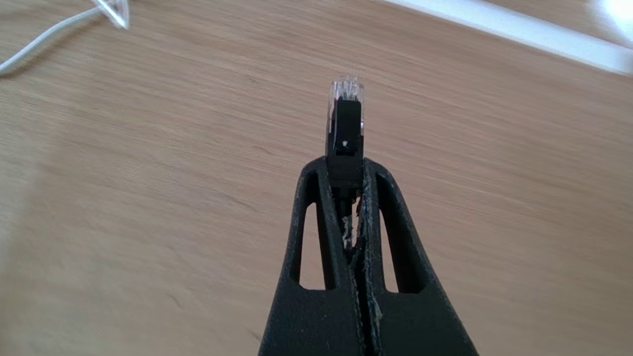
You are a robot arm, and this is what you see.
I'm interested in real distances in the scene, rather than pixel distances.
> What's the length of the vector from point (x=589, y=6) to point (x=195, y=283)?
Approximately 29.7 cm
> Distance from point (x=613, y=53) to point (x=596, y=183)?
Approximately 9.0 cm
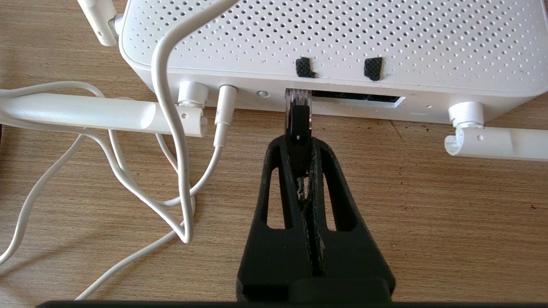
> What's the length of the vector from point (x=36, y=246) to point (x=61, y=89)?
Approximately 9.4 cm
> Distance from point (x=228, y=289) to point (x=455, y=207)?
Approximately 13.3 cm
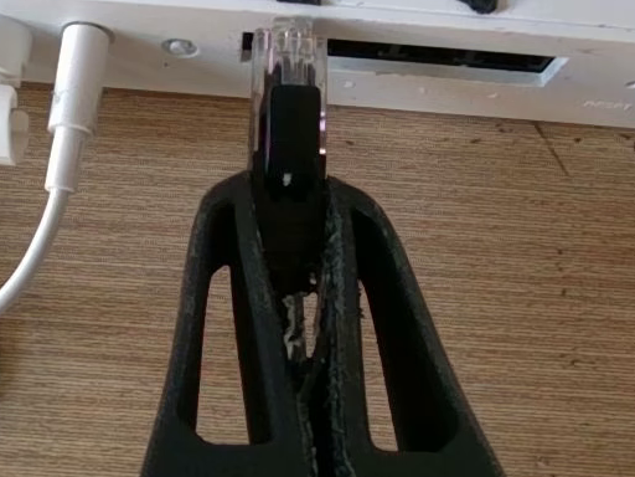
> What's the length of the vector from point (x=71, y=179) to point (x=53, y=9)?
Approximately 3.2 cm
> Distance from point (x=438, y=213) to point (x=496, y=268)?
Approximately 1.7 cm
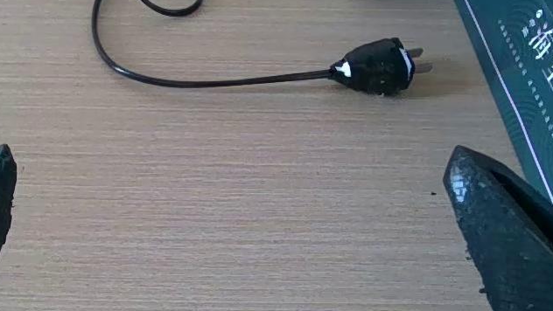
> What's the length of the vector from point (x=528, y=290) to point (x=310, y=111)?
Approximately 25.1 cm
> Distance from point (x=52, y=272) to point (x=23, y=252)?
Approximately 1.8 cm
